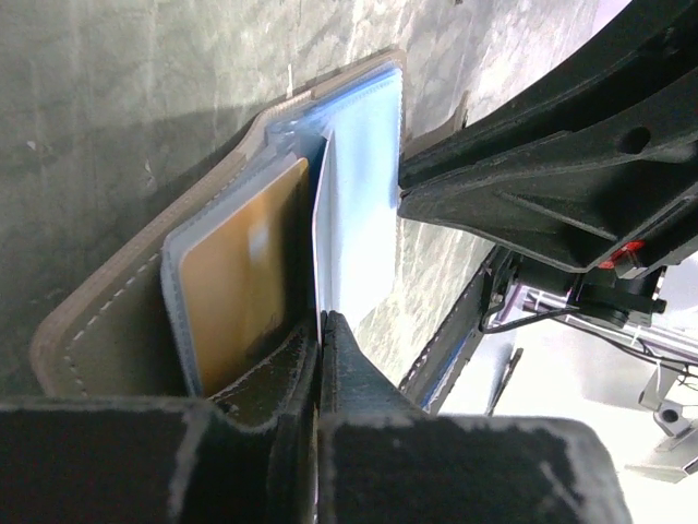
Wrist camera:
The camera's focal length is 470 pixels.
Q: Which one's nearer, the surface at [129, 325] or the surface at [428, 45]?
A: surface at [129, 325]
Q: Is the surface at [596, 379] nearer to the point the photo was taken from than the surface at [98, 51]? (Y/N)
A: N
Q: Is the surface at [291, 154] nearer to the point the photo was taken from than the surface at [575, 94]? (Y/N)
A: Y
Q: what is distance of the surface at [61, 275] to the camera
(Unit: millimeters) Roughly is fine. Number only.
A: 88
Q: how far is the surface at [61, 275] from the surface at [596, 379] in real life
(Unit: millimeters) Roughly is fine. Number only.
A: 1193
